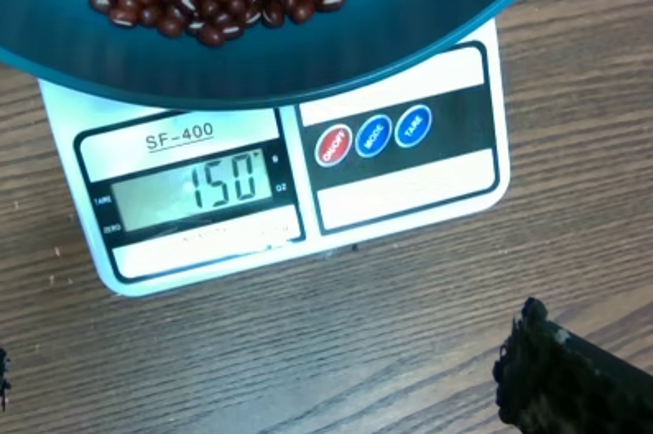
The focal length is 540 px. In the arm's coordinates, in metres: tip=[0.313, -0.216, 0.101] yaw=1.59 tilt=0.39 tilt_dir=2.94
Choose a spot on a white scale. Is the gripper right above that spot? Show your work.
White scale: at (219, 193)
Going straight down, the gripper lands at: (237, 229)
Gap right in the image ≈ -0.006 m
Gap up in the image ≈ 0.013 m
Image right, in the arm's axes = (cos(yaw), sin(yaw)) = (cos(1.59), sin(1.59)) = (-0.019, 1.000)
Image up, in the arm's axes = (-sin(yaw), cos(yaw)) = (-1.000, -0.019)
Move = gap right × image right + gap up × image up = -0.006 × (-0.019, 1.000) + 0.013 × (-1.000, -0.019) = (-0.013, -0.006) m
Target = tip + move = (0.313, -0.216) + (-0.013, -0.006) = (0.300, -0.222) m
Length of the move = √((-0.013)² + (-0.006)²) = 0.014 m
Lined up (within 0.02 m)? 0.014 < 0.02, so yes
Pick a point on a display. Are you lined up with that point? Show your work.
Display: at (171, 194)
Going straight down, the gripper lands at: (237, 229)
Gap right in the image ≈ -0.022 m
Gap up in the image ≈ 0.012 m
Image right, in the arm's axes = (cos(yaw), sin(yaw)) = (cos(1.59), sin(1.59)) = (-0.019, 1.000)
Image up, in the arm's axes = (-sin(yaw), cos(yaw)) = (-1.000, -0.019)
Move = gap right × image right + gap up × image up = -0.022 × (-0.019, 1.000) + 0.012 × (-1.000, -0.019) = (-0.012, -0.022) m
Target = tip + move = (0.313, -0.216) + (-0.012, -0.022) = (0.301, -0.238) m
Length of the move = √((-0.012)² + (-0.022)²) = 0.025 m
Lined up (within 0.02 m)? 0.025 ≥ 0.02, so no
